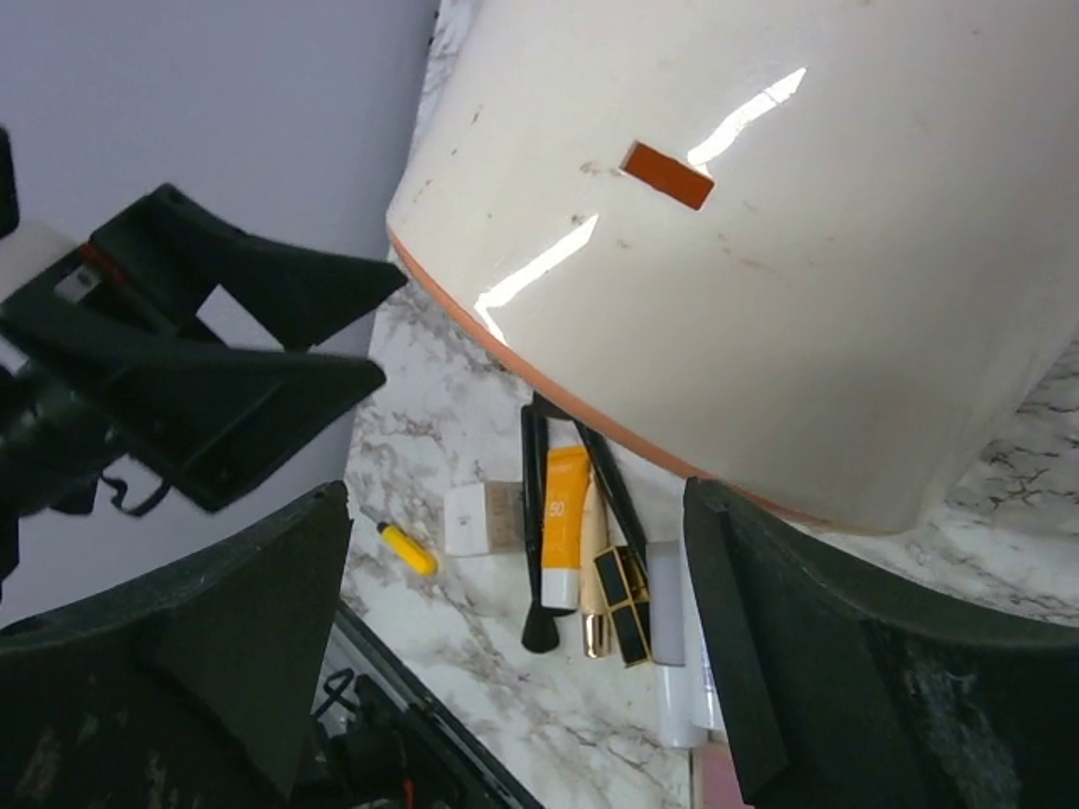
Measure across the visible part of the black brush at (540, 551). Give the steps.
Physical size: about 17.8 cm
Edges: (540, 418), (540, 653)
Apparent size = 653 - 418 = 235 px
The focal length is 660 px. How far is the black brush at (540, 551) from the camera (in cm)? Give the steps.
Distance = focal length * physical size / apparent size = 660 * 17.8 / 235 = 50.0 cm
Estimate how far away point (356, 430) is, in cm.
77.5
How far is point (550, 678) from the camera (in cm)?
49.9
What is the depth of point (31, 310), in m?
0.210
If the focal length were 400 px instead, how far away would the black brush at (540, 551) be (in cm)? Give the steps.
Distance = focal length * physical size / apparent size = 400 * 17.8 / 235 = 30.3 cm
